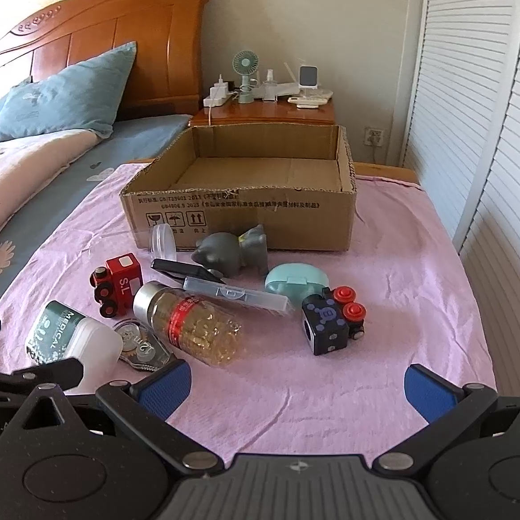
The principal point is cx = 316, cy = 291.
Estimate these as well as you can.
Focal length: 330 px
- Estimate the offset from the camera to the grey figurine in inches, expressed along x right, y down, z forward.
= [-2.9, -1.2, 11.8]
- Camera-frame coordinates of the black cube toy (x right, y down, z forward), in inches?
= [1.0, 1.0, 10.3]
- Report the vector from the camera to the red toy train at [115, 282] as three numbers in inches, with axes x right, y down, z forward.
= [-6.6, -0.2, 10.4]
